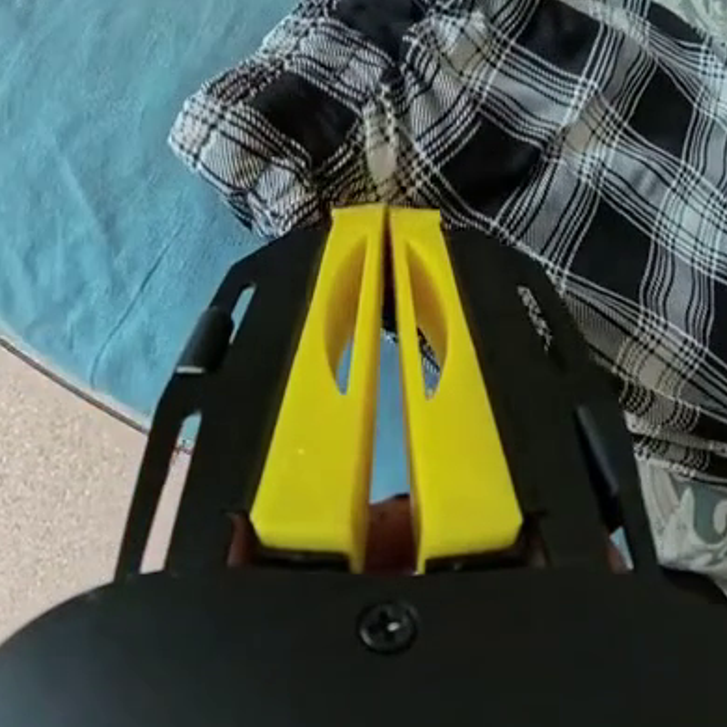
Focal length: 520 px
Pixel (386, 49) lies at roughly 231mm from the camera.
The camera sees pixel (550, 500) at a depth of 70mm.
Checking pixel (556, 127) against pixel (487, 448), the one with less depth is pixel (487, 448).
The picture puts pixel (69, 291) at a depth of 259mm.
